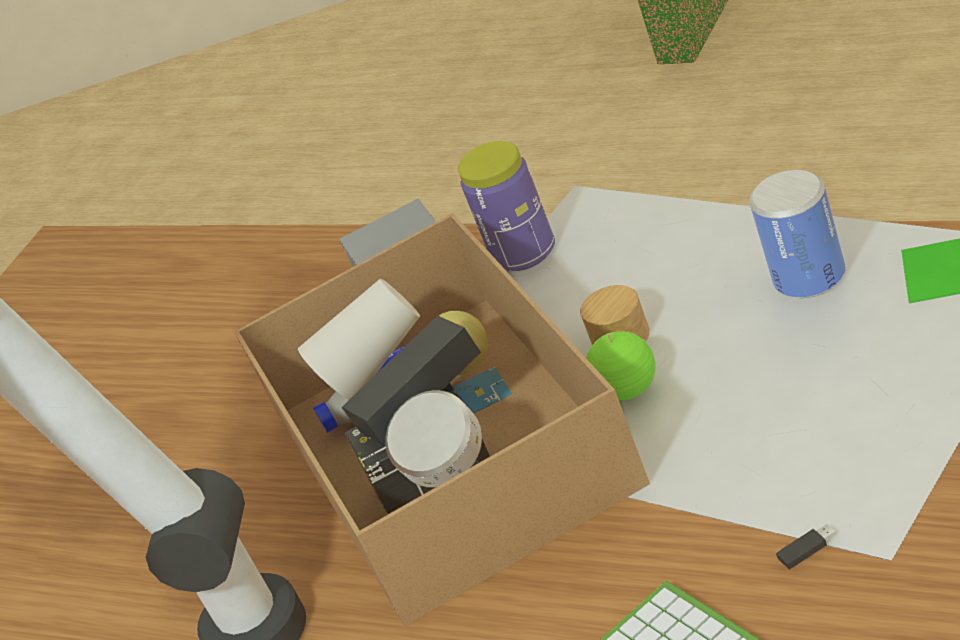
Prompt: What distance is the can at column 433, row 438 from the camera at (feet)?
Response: 5.4 feet.

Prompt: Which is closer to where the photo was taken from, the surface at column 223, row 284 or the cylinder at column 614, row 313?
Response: The cylinder at column 614, row 313.

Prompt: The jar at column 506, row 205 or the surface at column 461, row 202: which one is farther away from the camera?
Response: The surface at column 461, row 202.

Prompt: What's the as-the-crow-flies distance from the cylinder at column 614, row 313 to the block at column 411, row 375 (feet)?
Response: 0.8 feet.

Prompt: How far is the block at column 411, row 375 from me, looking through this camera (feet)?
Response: 5.6 feet.

